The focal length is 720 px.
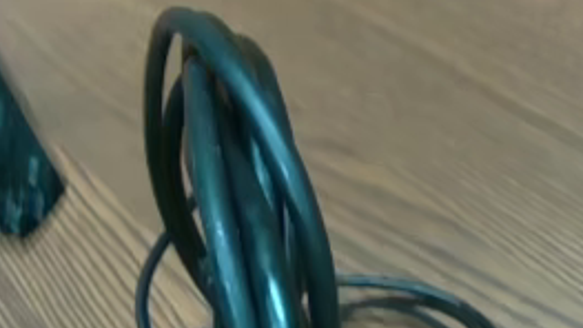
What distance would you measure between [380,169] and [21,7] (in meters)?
0.33

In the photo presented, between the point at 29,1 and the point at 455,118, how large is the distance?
0.34 m

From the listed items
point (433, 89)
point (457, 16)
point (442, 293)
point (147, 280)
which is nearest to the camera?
point (442, 293)

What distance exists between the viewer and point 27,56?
20.47 inches

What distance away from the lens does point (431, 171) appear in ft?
1.31

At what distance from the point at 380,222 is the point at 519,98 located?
123mm

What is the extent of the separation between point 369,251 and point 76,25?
0.979 feet

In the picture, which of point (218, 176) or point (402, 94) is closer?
point (218, 176)

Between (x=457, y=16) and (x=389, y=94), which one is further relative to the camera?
(x=457, y=16)

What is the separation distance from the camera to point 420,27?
1.589 ft

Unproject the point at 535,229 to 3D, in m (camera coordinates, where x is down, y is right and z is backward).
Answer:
(0.034, 0.125, -0.364)

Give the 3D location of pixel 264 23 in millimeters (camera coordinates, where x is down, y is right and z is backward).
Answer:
(-97, -18, -508)

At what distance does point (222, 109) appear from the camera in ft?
0.32

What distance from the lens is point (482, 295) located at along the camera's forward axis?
34.3cm

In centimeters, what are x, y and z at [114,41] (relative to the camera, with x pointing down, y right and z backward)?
(-8.7, -12.5, -51.9)

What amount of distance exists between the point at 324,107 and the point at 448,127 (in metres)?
0.08

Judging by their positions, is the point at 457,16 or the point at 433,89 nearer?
the point at 433,89

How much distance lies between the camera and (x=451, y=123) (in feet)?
1.39

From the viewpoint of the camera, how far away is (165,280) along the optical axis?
14.68 inches

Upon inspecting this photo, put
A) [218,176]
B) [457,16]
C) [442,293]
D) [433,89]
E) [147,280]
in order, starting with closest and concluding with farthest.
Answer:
[218,176]
[442,293]
[147,280]
[433,89]
[457,16]

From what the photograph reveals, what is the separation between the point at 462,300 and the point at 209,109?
0.27 m

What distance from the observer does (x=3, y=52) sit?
526mm

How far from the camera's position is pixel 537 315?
1.088ft
